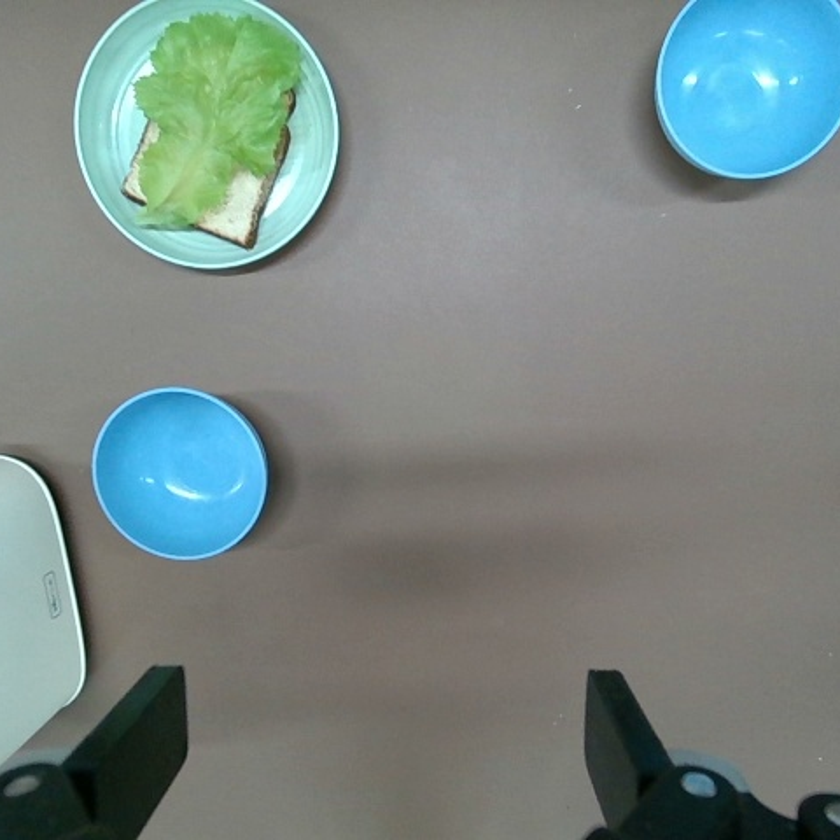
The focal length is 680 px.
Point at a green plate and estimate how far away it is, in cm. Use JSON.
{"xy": [109, 121], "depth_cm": 51.3}
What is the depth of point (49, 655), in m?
0.54
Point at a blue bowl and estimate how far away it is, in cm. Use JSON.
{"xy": [755, 74], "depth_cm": 49.2}
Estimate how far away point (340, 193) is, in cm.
52.6
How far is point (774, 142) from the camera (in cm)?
49.0
